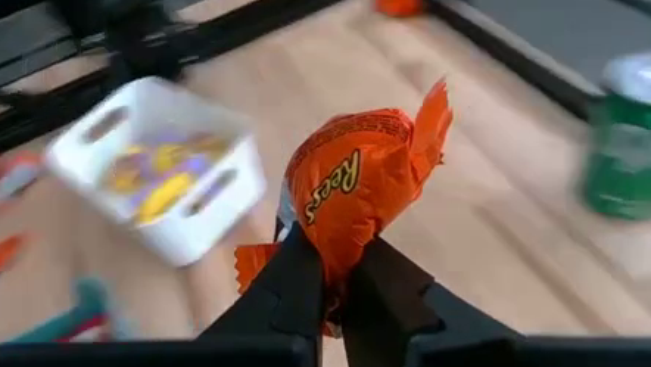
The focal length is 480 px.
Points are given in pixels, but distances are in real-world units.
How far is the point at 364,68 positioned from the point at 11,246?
45.3cm

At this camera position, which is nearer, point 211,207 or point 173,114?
point 211,207

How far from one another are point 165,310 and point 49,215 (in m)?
0.217

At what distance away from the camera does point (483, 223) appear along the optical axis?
42.3cm

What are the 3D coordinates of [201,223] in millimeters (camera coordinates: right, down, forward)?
(-114, 36, 430)

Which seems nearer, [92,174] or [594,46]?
[92,174]

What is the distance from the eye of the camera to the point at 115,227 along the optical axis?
19.55 inches

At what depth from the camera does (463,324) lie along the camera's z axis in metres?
0.064

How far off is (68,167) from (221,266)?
7.93 inches

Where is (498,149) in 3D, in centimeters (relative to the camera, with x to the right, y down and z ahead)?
(16.5, -3.3, 47.0)

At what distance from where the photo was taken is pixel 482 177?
45.4 cm

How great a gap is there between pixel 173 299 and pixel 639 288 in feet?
1.220

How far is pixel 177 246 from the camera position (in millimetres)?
427

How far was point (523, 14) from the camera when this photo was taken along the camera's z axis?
201.7 cm

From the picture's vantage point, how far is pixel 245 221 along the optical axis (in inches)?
18.49

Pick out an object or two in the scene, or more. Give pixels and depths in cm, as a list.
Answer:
- orange candy packet (358, 182): 8.8 cm

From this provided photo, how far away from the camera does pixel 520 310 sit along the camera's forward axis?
14.56 inches
